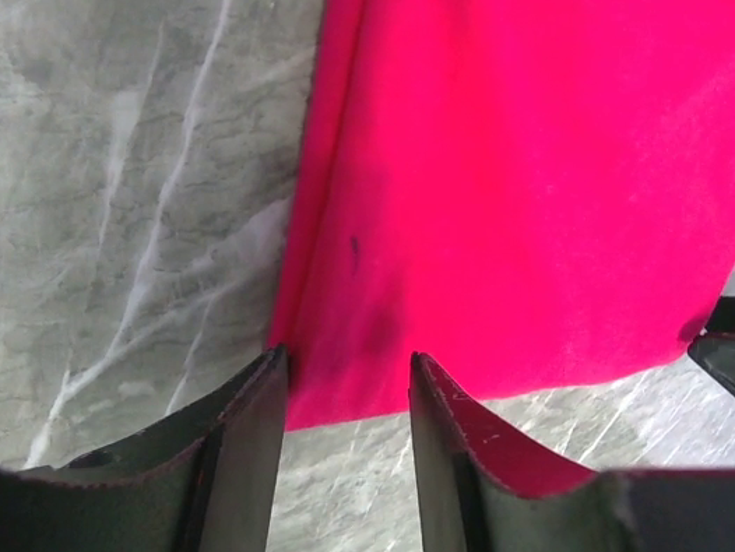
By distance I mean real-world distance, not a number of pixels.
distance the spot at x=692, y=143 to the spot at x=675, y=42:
1.7 inches
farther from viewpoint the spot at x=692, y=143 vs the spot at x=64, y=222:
the spot at x=692, y=143
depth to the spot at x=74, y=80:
4.3 inches
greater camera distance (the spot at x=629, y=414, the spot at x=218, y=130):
the spot at x=629, y=414
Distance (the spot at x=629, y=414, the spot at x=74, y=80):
12.9 inches
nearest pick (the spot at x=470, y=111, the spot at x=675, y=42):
the spot at x=470, y=111
